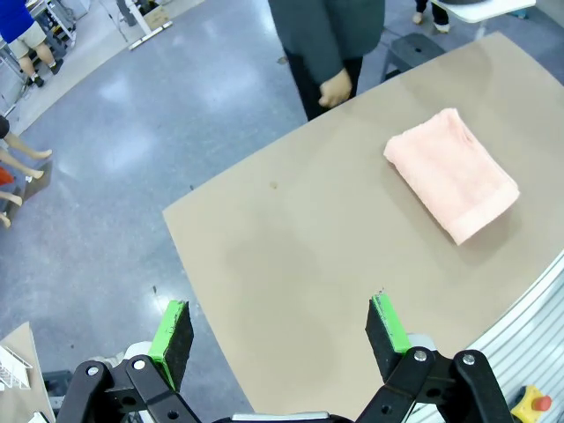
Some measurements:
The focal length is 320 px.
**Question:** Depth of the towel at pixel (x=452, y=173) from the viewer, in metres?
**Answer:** roughly 0.558 m

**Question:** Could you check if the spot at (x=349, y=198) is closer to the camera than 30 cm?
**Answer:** no

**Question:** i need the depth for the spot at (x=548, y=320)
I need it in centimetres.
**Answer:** roughly 57.7 cm

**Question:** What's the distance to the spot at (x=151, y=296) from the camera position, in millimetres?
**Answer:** roughly 1580 mm

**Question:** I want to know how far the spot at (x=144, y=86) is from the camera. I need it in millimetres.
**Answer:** roughly 2258 mm

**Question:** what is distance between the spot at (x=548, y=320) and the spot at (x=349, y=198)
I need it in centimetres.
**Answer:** roughly 62.5 cm

